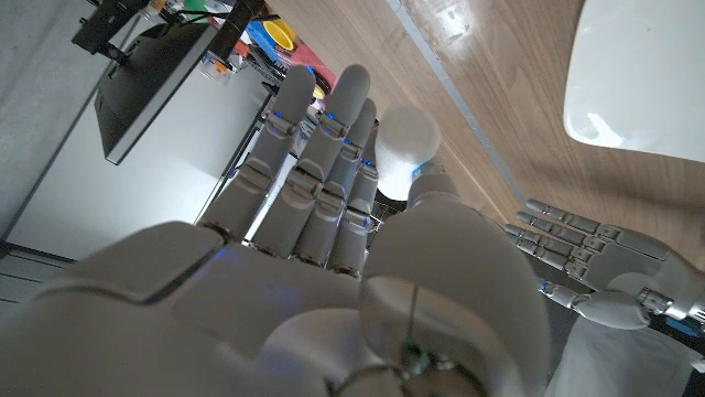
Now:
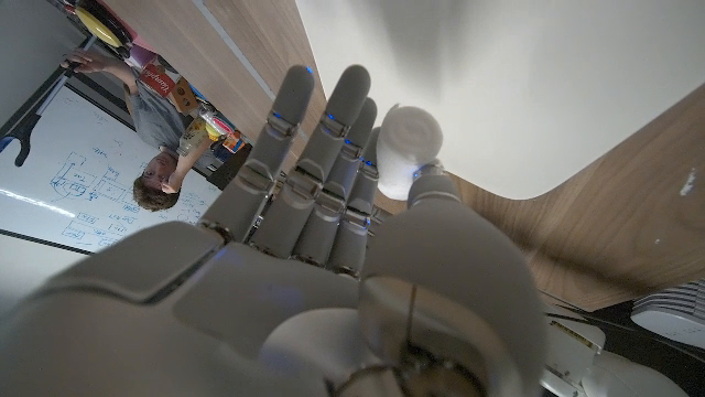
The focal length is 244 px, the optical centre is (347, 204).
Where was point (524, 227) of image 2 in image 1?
out of view
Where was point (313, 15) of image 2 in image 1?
[588, 50]
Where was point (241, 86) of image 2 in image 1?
[434, 112]
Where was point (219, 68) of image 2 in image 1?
[417, 101]
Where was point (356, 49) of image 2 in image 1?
[633, 66]
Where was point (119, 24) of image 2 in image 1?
[327, 83]
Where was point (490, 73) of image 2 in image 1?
out of view
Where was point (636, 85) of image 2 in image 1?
out of view
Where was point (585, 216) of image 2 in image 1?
out of view
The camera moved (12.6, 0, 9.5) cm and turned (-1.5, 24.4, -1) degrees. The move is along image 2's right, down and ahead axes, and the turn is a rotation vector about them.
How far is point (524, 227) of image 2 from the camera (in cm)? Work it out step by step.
In image 1: out of view, so can't triangulate
Depth by eye: about 29.7 cm
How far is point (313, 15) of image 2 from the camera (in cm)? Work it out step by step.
In image 1: (588, 50)
Lens distortion: small, but non-square pixels can throw off triangulation
Depth by eye: about 17.2 cm
